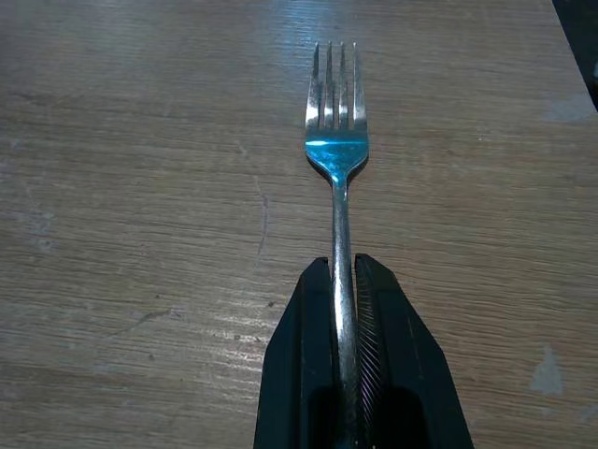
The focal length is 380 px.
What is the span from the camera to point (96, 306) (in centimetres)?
11.4

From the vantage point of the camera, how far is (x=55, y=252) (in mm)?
123

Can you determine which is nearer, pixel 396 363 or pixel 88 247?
pixel 396 363

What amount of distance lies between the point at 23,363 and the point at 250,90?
4.93 inches

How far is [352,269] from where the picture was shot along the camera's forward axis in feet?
0.353

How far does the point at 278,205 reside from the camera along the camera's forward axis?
13.2 centimetres

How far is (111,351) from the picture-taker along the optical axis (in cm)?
10.7

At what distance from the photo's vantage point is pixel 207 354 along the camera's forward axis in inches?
4.21

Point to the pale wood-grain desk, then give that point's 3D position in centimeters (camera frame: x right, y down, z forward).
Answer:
(141, 187), at (-5.8, -1.2, 13.6)

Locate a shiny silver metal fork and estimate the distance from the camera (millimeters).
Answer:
(337, 158), 122 millimeters

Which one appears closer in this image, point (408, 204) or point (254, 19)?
point (408, 204)

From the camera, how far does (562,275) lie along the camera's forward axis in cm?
11.7

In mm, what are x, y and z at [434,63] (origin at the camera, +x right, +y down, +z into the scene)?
(59, -70, 166)

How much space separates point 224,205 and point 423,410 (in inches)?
3.65

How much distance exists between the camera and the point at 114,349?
0.352 ft

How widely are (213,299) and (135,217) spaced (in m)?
0.042

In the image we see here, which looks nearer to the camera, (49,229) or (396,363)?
(396,363)

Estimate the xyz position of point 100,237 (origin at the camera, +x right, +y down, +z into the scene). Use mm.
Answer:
(-68, 6, 126)

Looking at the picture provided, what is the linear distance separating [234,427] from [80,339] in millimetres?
52
